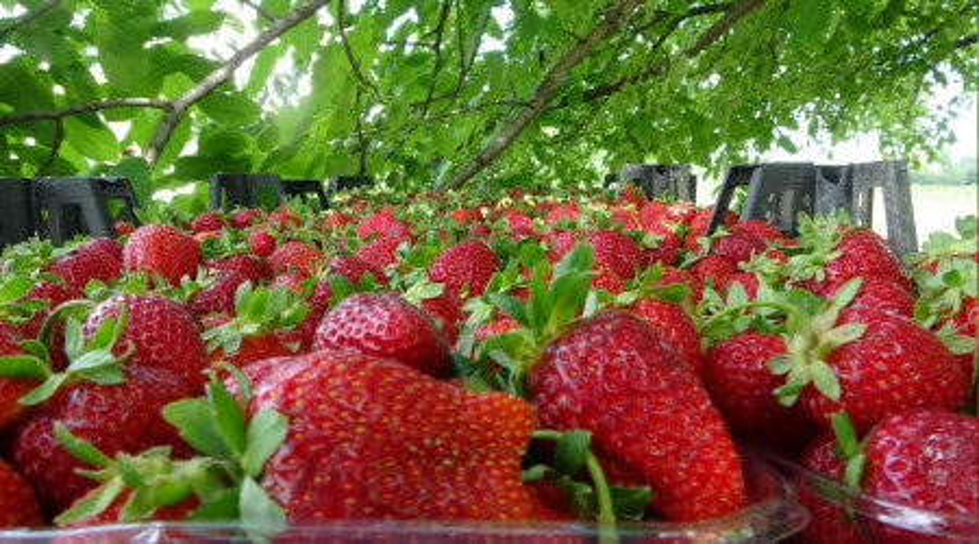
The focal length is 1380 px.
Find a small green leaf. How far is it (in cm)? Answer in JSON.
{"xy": [92, 501], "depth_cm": 22.9}
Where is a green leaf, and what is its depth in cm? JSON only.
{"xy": [196, 427], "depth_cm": 23.0}
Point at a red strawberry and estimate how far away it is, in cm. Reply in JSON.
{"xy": [390, 442], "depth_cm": 23.5}
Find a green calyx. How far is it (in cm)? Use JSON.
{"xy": [192, 475], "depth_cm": 22.6}
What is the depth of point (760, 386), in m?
0.286
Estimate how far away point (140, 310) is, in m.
0.306
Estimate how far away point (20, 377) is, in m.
0.266
